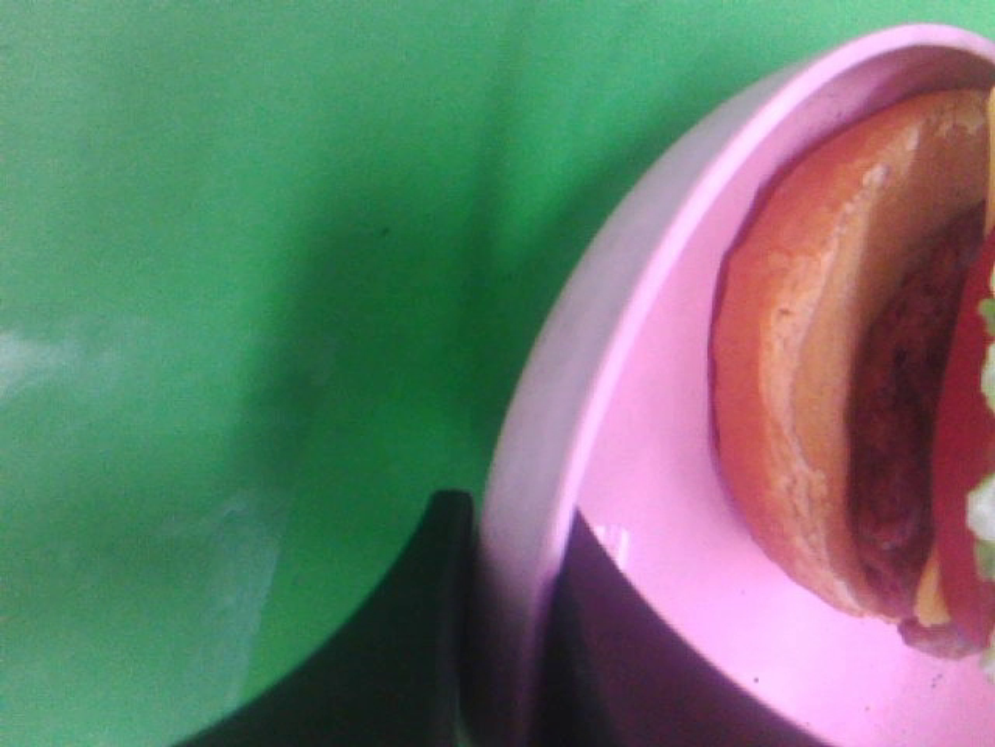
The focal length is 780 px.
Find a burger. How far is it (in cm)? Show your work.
Location: (849, 391)
Edge pixels: (852, 125), (852, 613)
Size in pixels = 613 - 125 = 488 px
Physical size: about 8.5 cm
Depth = focal length * physical size / size in pixels = 780 * 8.5 / 488 = 13.6 cm
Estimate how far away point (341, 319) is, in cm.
14.6
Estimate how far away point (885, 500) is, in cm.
12.9
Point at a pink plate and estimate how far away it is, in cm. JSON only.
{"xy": [655, 466], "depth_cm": 14.1}
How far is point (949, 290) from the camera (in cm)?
12.4
